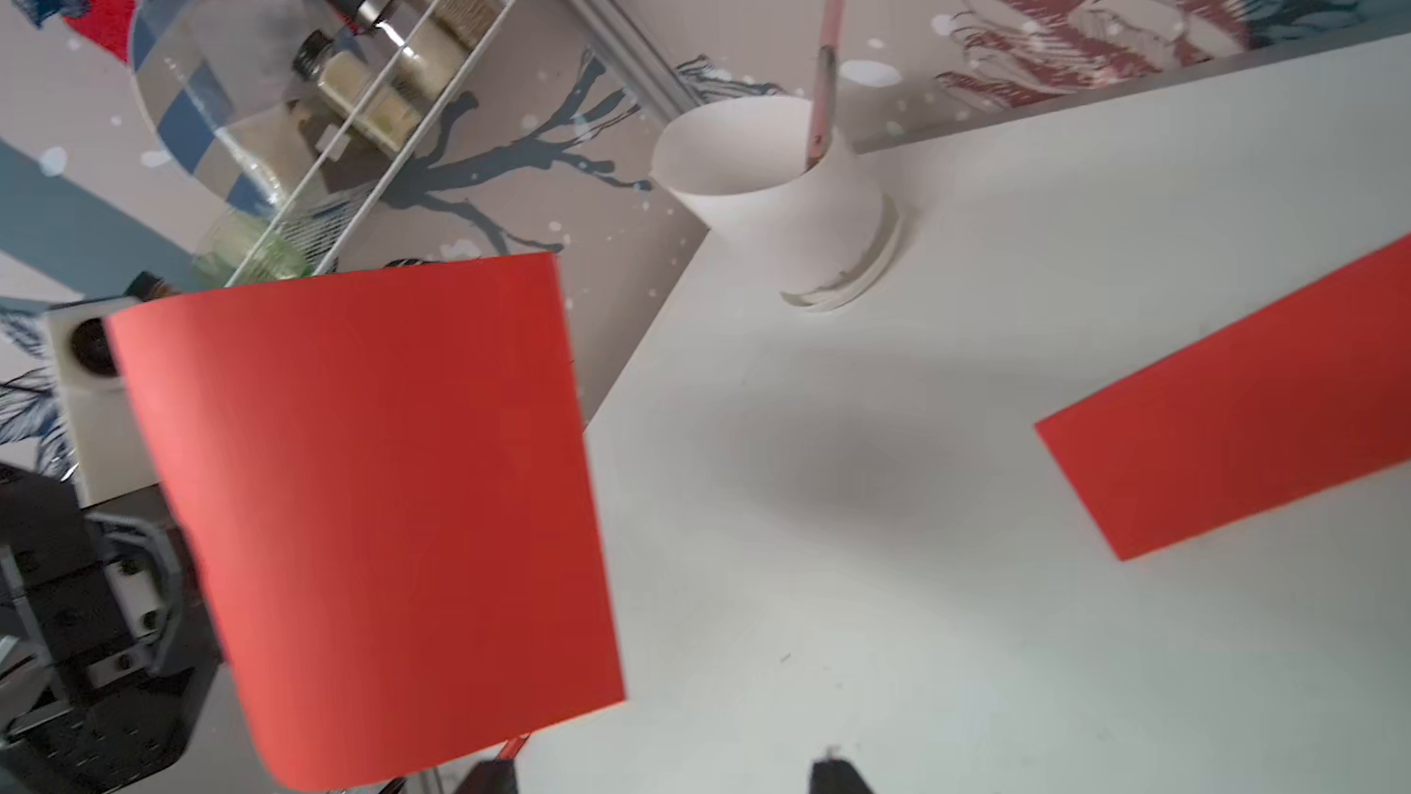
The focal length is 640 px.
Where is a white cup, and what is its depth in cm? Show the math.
Pixel: (814, 227)
Endpoints: (696, 108), (878, 276)
Size in pixels = √((878 − 696)² + (276 − 108)²) = 248 px
Physical size ≈ 19.8 cm
Distance from the camera = focal length × physical size / size in pixels = 640 × 19.8 / 248 = 51.1 cm
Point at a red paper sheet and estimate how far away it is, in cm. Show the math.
Pixel: (1402, 357)
Endpoints: (1261, 311), (1343, 481)
Size in pixels = √((1343 − 1261)² + (481 − 311)²) = 189 px
Physical size ≈ 7.3 cm
Distance from the camera = focal length × physical size / size in pixels = 640 × 7.3 / 189 = 24.7 cm
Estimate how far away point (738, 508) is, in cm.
50.6
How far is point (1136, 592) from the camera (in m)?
0.286
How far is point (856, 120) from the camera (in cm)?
67.5
